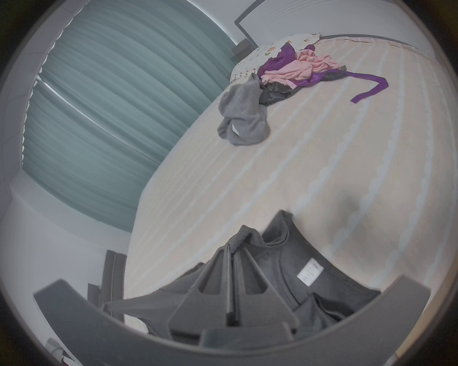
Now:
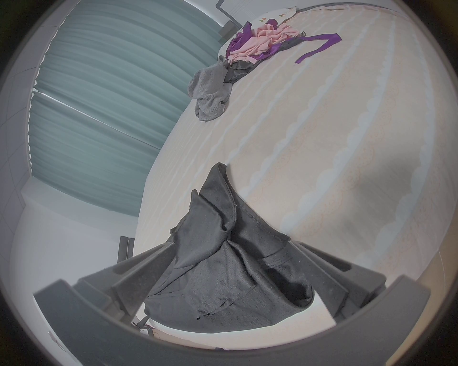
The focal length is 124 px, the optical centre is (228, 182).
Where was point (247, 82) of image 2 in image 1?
[291, 109]
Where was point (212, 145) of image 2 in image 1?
[260, 180]
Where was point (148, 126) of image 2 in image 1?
[149, 137]
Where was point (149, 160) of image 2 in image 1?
[146, 173]
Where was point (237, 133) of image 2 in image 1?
[301, 173]
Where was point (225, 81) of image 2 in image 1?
[259, 102]
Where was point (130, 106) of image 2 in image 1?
[132, 113]
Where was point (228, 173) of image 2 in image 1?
[299, 224]
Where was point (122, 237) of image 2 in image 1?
[108, 251]
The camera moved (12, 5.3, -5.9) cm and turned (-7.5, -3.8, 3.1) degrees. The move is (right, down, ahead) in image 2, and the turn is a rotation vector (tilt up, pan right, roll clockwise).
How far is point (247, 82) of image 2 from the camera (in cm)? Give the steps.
Same point in image 1: (291, 109)
Lens distortion: too large to triangulate
Depth ≈ 30.2 cm
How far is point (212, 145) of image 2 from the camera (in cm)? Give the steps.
Same point in image 1: (260, 180)
Lens distortion: small
With the camera's turn undone = (260, 180) rotated by (7.5, 3.8, -3.1) degrees = (269, 161)
Shift in x = 269 - 212 = 57 px
Pixels from centre = 269 - 228 = 41 px
Depth = (focal length * move right - pixels from centre * move ahead) / shift = (124 * 12 - 41 * (-5.9)) / 57 = (1488 - (-241.9)) / 57 = 1729.9 / 57 = 30.3 cm
